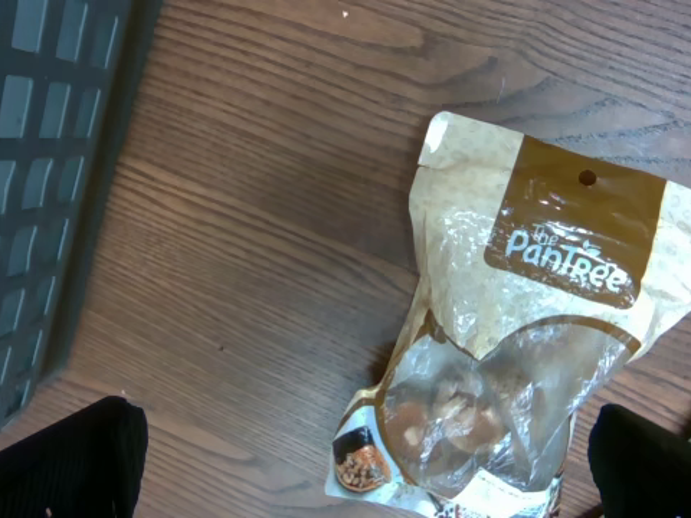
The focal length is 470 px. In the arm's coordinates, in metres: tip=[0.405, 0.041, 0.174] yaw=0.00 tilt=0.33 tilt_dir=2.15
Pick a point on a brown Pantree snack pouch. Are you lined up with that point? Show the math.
Brown Pantree snack pouch: at (573, 251)
Going straight down, the gripper lands at: (417, 272)
Offset right in the picture ≈ 0.072 m
Offset up in the picture ≈ 0.017 m
Picture right, in the arm's axes = (cos(yaw), sin(yaw)) = (cos(0.00), sin(0.00)) = (1.000, 0.000)
Picture up, in the arm's axes = (-sin(yaw), cos(yaw)) = (0.000, 1.000)
Move = offset right × picture right + offset up × picture up = 0.072 × (1.000, 0.000) + 0.017 × (0.000, 1.000) = (0.072, 0.017) m
New position = tip + move = (0.405, 0.041) + (0.072, 0.017) = (0.477, 0.058) m
Distance to move = √(0.072² + 0.017²) = 0.074 m
Lined up (within 0.02 m)? 0.074 ≥ 0.02, so no
